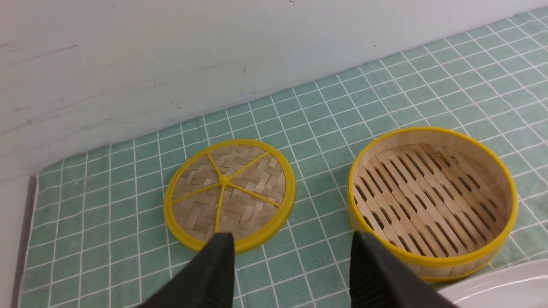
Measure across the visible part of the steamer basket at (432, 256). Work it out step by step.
Physical span ≈ 23.1 cm
Edges: (364, 148), (501, 247)
Span in pixels = √((501 − 364)² + (247 − 148)²) = 169 px
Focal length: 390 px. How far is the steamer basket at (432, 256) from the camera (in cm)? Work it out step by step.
Depth = focal length × physical span / span in pixels = 390 × 23.1 / 169 = 53.3 cm
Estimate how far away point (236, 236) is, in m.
0.61
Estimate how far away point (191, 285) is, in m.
0.08
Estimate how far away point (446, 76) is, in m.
0.78
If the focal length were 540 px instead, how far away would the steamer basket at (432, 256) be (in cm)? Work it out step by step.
Depth = focal length × physical span / span in pixels = 540 × 23.1 / 169 = 73.8 cm
